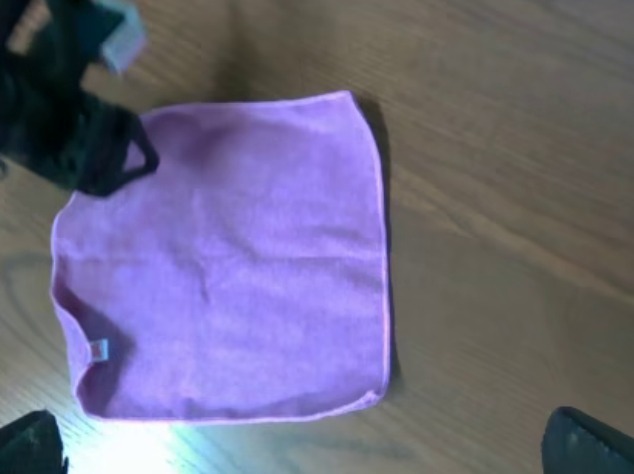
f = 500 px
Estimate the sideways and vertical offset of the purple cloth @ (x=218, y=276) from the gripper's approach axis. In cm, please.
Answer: 6.9 centimeters left, 11.9 centimeters down
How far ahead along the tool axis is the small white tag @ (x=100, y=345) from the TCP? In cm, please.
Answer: Roughly 29.5 centimeters
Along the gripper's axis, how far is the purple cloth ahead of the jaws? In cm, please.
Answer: Roughly 32.3 centimeters
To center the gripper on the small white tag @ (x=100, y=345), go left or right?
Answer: Left
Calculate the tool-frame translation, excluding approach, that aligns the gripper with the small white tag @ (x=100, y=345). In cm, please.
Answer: 17.3 centimeters left, 17.3 centimeters down
